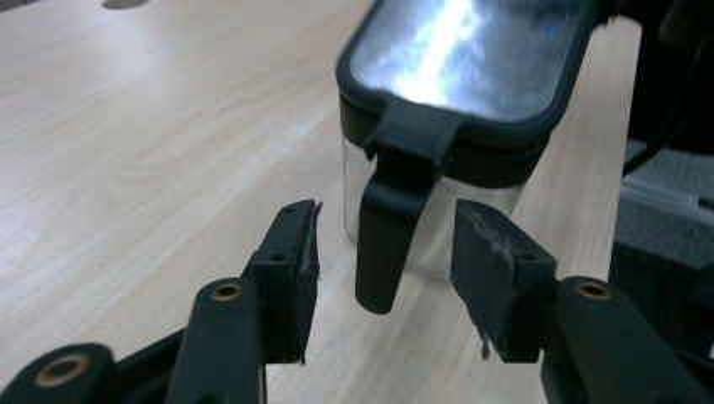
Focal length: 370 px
Query: Is the gap between the camera and the spot at (506, 174) smaller than 7 cm?
Result: nope
Query: depth of the black lid near (463, 51)
Report lengths in centimeters. Tell me briefly.
Result: The estimated depth of the black lid near (463, 51) from the camera is 11.6 cm.
Query: Quick one: depth of the spot at (585, 29)? Report lengths in centimeters. Tell me briefly.
Result: In camera coordinates, the spot at (585, 29) has a depth of 11.3 cm.
Query: Along the viewing direction, how far away is the spot at (229, 318)? Report lengths in centimeters. Tell me briefly.
Result: In this image, the depth of the spot at (229, 318) is roughly 6.1 cm.
Query: Where along the depth axis is the spot at (514, 268), counting from the camera? Report lengths in centimeters. Tell me briefly.
Result: The spot at (514, 268) sits 6.9 cm from the camera.
